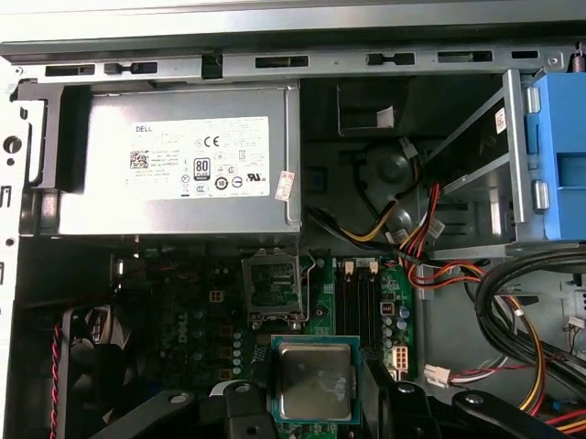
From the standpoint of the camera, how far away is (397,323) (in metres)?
0.305

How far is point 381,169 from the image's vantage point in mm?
338

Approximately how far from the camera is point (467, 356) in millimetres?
319

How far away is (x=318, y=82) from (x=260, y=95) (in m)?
0.031

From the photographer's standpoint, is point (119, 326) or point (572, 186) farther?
point (119, 326)

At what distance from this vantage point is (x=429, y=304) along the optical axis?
0.325 m

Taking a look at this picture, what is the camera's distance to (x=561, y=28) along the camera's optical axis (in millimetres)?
177

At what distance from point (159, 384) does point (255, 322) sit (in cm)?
10.0

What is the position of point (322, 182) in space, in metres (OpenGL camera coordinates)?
(0.027, 0.039, -0.339)

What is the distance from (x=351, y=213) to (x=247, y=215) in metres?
0.168

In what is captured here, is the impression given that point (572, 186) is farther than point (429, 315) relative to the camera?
No

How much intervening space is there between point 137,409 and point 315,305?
22.7 centimetres

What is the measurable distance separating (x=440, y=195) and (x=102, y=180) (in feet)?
0.796

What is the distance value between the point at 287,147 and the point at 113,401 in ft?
0.619

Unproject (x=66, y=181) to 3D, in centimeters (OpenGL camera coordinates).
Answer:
(-11.9, 2.3, -18.8)

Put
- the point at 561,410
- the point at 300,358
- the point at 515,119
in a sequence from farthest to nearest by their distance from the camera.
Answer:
1. the point at 561,410
2. the point at 515,119
3. the point at 300,358

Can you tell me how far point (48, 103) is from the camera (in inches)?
7.28

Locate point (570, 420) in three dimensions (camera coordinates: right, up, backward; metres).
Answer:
(0.207, -0.146, -0.268)

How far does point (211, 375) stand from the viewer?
1.031ft

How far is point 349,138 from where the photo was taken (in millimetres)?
337

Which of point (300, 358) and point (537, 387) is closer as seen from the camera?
point (300, 358)

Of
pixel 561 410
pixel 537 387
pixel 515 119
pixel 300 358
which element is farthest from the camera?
pixel 561 410

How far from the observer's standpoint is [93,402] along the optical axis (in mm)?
208
